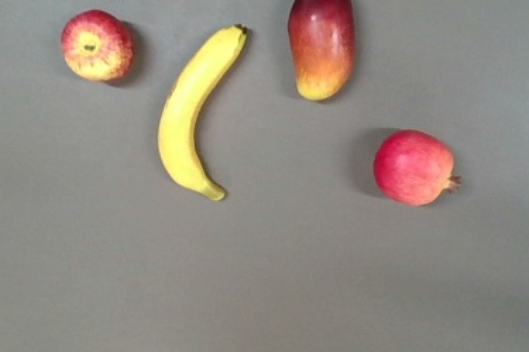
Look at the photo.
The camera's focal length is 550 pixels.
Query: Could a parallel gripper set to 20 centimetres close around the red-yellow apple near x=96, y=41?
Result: Yes
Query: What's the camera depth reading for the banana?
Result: 57.9 centimetres
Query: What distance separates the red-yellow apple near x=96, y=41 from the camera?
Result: 55.2 centimetres
